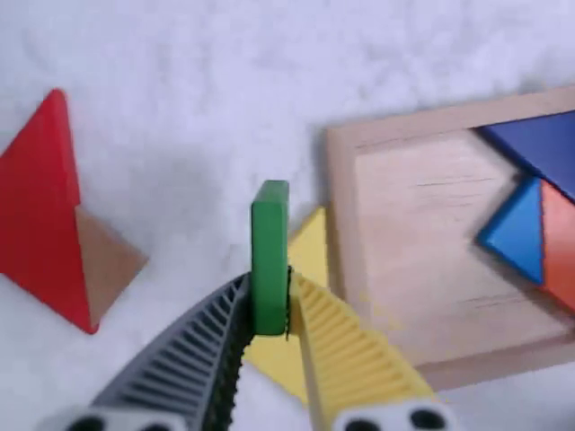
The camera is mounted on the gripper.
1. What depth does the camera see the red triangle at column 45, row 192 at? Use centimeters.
It's 15.1 cm away.
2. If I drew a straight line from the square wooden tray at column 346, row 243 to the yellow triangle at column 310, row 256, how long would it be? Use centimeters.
About 1.5 cm, straight-line.
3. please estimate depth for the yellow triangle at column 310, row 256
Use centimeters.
The yellow triangle at column 310, row 256 sits about 16.4 cm away.
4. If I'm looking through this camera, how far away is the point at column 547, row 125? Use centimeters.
I'd estimate 16.0 cm.
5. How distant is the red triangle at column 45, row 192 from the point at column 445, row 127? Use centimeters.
15.3 cm or so.
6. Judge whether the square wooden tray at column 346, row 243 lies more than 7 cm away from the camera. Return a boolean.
true
